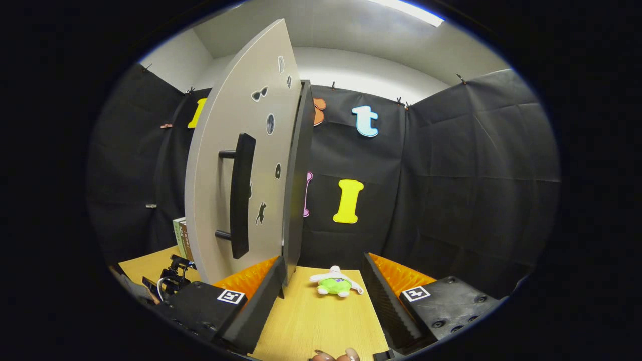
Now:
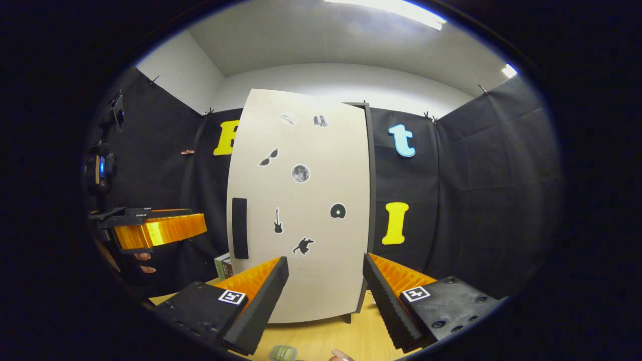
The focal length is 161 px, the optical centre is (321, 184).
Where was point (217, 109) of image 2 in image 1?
[197, 87]
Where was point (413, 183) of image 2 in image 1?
[370, 164]
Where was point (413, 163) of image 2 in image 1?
[374, 143]
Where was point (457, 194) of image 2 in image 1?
[417, 180]
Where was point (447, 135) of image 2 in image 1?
[416, 121]
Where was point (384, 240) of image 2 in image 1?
[335, 218]
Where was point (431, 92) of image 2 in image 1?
[412, 79]
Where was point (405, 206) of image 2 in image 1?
[360, 185]
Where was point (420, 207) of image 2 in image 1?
[377, 189]
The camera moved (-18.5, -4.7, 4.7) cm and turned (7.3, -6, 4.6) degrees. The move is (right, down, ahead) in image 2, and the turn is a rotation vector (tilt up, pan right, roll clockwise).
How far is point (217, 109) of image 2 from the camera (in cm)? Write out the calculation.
In image 1: (197, 87)
Lens distortion: too large to triangulate
Estimated depth ≈ 107.3 cm
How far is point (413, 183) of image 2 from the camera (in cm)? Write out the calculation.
In image 1: (370, 164)
Lens distortion: too large to triangulate
Estimated depth ≈ 95.3 cm
